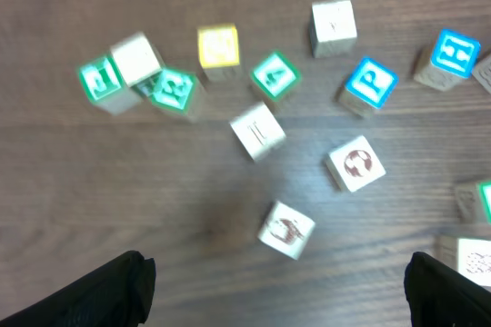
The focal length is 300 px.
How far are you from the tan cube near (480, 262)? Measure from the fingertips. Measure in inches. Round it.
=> 7
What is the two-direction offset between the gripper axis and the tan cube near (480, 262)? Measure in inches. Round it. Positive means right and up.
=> 6, -3
